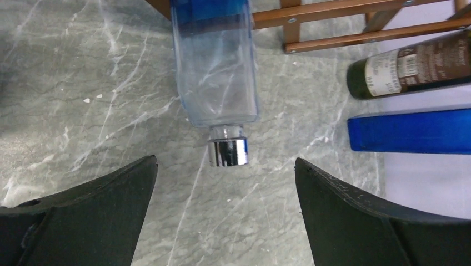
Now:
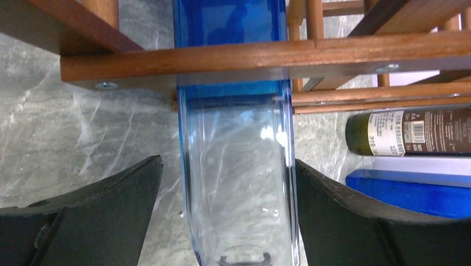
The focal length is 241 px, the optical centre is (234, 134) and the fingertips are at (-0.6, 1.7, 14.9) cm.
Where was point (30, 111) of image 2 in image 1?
[77, 27]
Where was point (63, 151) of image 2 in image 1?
[99, 57]
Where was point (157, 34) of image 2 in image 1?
out of view
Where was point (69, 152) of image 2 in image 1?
[103, 59]
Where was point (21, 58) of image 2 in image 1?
out of view
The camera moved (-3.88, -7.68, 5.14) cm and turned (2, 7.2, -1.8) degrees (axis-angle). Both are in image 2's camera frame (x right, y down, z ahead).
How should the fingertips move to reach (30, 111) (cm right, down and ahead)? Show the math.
Match in image 1: (77, 27)
Lens distortion: small
With the camera's turn undone = (77, 27) rotated by (-2, -7.2, 1.8) degrees = (37, 22)
Parallax in y = 22 - 111 = -89 px
Pixels from centre = 22 - 134 = -112 px
Depth = (focal length * move down - pixels from centre * move ahead) / parallax = (241 * (-7.68) - (-112) * 5.14) / (-89) = (-1850.88 - (-575.68)) / (-89) = -1275.2 / (-89) = 14.3 cm
Right of the camera ~ -12.4 cm
Down from the camera ~ -1.4 cm
Offset = (right, down, depth) - fingertips = (-12.4, -1.4, 14.3) - (-0.6, 1.7, 14.9) = (-11.8, -3.1, -0.6) cm
Would closing now pinch that exact spot? no
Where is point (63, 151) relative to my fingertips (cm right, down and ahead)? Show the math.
Match in image 1: (99, 57)
Lens distortion: small
With the camera's turn undone = (99, 57) rotated by (-2, -7.2, 1.8) degrees = (60, 55)
Parallax in y = 55 - 151 = -96 px
Pixels from centre = 55 - 134 = -79 px
Depth = (focal length * move down - pixels from centre * move ahead) / parallax = (241 * (-7.68) - (-79) * 5.14) / (-96) = (-1850.88 - (-406.06)) / (-96) = -1444.82 / (-96) = 15.1 cm
Right of the camera ~ -11.0 cm
Down from the camera ~ 1.0 cm
Offset = (right, down, depth) - fingertips = (-11.0, 1.0, 15.1) - (-0.6, 1.7, 14.9) = (-10.4, -0.7, 0.2) cm
Would closing now pinch that exact spot? no
